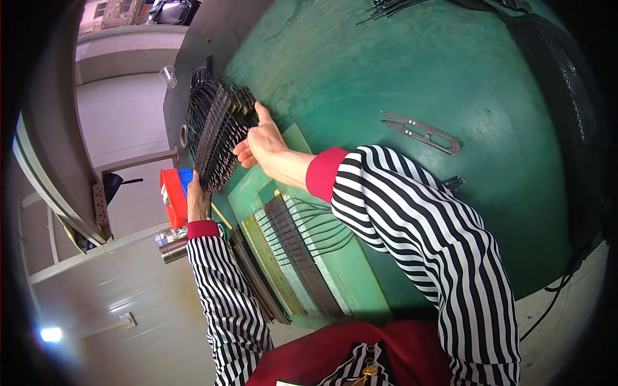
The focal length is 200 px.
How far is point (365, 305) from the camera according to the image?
29.5cm

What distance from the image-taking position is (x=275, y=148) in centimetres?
25.0

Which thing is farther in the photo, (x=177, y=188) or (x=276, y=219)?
(x=177, y=188)

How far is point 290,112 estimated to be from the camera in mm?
301

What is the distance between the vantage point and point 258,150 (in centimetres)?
25.4

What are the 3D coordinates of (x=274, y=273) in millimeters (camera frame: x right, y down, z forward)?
(-87, 181, 422)

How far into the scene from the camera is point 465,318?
104 millimetres

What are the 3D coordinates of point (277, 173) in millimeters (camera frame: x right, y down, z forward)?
(-46, -27, 251)

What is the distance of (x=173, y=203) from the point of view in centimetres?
52.1

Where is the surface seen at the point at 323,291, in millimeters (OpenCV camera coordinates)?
(20, 183, 344)

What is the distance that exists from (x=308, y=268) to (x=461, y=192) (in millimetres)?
287

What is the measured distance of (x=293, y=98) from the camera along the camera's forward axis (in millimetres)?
293

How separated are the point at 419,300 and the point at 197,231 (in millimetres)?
445

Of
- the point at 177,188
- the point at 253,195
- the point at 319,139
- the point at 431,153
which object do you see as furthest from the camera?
the point at 177,188

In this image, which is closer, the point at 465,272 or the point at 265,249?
the point at 465,272

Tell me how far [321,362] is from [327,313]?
158 millimetres

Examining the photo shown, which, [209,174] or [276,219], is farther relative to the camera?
[209,174]

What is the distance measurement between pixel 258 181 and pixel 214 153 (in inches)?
4.84

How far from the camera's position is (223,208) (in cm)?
52.6

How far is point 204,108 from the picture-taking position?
370 mm

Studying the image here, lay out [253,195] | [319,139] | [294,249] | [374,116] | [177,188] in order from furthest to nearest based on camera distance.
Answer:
[177,188] → [253,195] → [294,249] → [319,139] → [374,116]

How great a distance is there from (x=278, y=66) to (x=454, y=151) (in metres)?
0.303

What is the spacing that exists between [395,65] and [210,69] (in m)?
0.501
